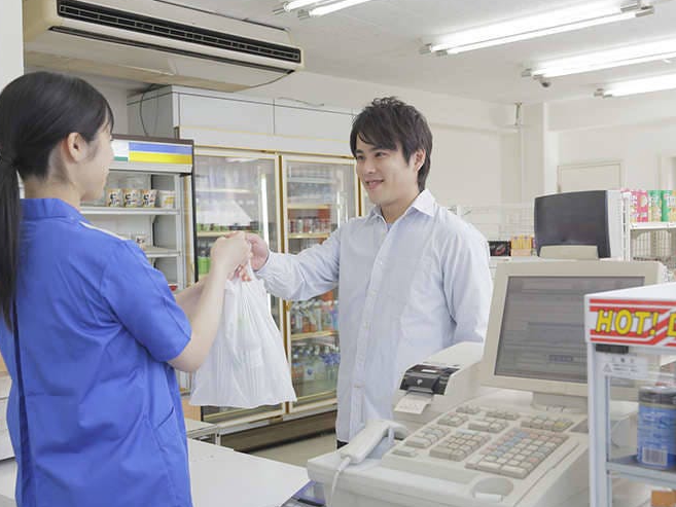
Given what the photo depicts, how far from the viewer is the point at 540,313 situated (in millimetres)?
1349

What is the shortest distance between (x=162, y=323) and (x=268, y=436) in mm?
4558

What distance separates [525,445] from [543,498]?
0.14 metres

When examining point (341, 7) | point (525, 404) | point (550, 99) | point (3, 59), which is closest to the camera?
point (525, 404)

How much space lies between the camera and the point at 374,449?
51.0 inches

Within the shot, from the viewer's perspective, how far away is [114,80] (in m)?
5.60

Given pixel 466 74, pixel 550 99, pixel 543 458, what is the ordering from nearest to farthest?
pixel 543 458, pixel 466 74, pixel 550 99

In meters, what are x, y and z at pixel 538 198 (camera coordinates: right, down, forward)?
(1.12, -0.30, 4.20)

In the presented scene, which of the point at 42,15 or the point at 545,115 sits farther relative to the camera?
the point at 545,115

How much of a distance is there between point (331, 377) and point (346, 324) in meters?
4.31

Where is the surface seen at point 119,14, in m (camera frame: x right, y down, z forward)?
(-1.25, -1.36, 4.27)

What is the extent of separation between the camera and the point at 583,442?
115 cm

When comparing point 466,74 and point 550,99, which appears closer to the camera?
point 466,74

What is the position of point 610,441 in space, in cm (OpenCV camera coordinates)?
(37, 26, 103)

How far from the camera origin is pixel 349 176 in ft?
21.4

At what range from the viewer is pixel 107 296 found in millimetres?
1299

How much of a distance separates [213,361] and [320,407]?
14.5ft

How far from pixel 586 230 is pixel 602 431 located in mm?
3278

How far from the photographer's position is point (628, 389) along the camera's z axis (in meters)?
1.05

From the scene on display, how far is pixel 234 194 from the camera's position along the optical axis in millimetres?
5841

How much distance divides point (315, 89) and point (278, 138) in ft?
4.56

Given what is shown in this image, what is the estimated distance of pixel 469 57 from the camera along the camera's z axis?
21.6 feet

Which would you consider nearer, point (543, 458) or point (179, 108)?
point (543, 458)
